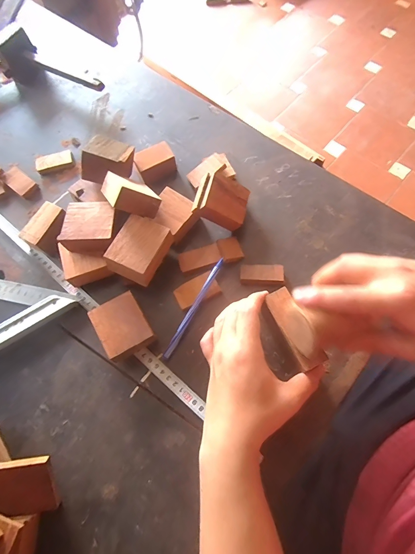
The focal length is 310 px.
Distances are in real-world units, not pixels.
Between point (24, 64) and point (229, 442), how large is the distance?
65.7cm

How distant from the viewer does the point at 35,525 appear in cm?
30.5

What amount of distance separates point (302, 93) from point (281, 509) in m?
1.874

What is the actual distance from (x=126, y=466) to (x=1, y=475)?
0.116 m

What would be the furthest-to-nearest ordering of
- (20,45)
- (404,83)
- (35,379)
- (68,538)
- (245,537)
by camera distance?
(404,83) → (20,45) → (35,379) → (68,538) → (245,537)

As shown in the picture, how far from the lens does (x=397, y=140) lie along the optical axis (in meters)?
1.547

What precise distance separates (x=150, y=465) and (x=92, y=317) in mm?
171

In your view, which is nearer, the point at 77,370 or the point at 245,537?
the point at 245,537

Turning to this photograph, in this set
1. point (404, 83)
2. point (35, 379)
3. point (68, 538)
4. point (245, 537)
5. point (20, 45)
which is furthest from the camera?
point (404, 83)

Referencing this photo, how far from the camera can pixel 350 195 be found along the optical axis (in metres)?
0.438

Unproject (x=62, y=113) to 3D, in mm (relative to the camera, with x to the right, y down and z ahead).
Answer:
(-250, -282, 541)

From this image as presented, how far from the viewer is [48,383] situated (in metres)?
0.367

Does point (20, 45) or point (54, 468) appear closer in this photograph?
point (54, 468)

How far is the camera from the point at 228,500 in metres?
0.260

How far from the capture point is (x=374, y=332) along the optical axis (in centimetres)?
28.4

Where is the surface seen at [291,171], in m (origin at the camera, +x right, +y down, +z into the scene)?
(0.122, -0.153, 0.457)

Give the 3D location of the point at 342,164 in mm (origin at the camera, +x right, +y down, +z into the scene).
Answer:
(656, -544, 1518)

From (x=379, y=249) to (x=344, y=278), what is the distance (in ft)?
0.506

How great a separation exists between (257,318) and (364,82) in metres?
1.966

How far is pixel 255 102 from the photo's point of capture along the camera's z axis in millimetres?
1590

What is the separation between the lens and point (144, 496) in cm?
31.9

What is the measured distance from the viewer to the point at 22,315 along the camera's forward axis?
38.8cm

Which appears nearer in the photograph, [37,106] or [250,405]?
[250,405]
